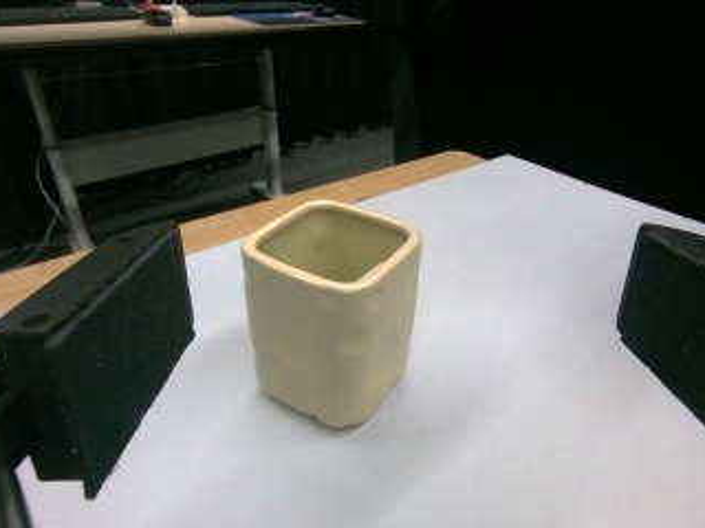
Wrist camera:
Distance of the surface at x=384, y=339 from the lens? approx. 26.3 centimetres
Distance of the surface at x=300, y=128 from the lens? approx. 254.3 centimetres
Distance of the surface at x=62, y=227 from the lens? approx. 178.9 centimetres
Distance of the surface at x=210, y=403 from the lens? approx. 30.6 centimetres
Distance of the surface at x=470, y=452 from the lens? approx. 27.4 centimetres
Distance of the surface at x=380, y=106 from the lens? approx. 282.7 centimetres
